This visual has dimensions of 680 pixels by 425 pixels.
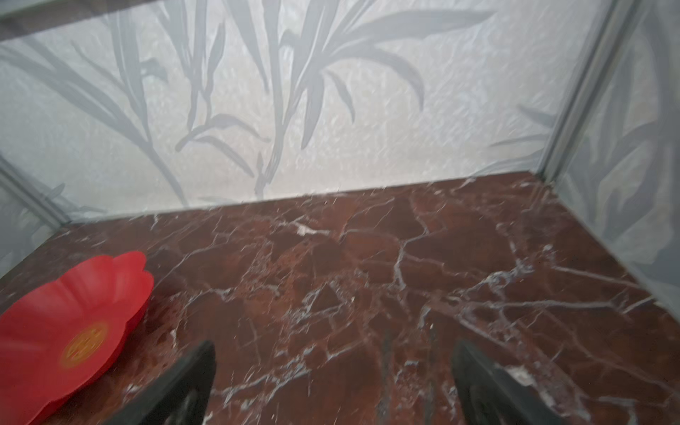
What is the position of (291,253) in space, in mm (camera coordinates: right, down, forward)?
(-68, 64, 416)

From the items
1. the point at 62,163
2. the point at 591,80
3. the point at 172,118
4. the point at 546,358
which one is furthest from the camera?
the point at 62,163

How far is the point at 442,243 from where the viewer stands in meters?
0.373

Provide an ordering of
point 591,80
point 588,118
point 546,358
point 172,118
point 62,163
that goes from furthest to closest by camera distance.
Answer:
point 62,163 → point 172,118 → point 588,118 → point 591,80 → point 546,358

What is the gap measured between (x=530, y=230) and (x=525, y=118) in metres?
0.200

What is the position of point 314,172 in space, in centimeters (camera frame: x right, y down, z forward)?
(-3.7, -8.6, 53.2)

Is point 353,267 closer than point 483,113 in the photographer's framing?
Yes

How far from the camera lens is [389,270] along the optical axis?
35.6cm

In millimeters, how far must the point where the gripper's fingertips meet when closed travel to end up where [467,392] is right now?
51

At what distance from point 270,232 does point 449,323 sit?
328 mm

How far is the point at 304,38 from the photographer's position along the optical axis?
0.386 metres

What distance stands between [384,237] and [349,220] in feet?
0.251

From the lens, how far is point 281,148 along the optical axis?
1.655ft

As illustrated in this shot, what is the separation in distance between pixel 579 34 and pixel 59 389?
2.823 ft

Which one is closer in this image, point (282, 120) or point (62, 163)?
point (282, 120)

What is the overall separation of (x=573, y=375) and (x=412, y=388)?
155mm

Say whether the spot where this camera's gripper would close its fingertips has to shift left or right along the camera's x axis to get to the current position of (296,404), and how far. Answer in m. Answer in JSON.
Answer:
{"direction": "left", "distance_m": 0.036}

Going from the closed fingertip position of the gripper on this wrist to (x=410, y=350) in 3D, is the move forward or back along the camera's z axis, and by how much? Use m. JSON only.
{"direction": "forward", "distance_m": 0.181}

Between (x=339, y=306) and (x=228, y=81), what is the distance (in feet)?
1.342

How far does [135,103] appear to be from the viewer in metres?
0.470

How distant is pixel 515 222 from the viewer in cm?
37.5

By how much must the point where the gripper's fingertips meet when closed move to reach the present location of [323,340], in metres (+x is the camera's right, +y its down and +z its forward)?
(-0.008, 0.098, 0.208)

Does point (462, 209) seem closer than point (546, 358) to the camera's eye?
No

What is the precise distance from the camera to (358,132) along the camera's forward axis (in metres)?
0.472

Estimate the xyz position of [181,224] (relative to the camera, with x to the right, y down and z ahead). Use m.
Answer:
(-0.336, 0.022, 0.541)

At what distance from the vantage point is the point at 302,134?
1.583 feet

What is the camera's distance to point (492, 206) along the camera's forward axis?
1.340 ft
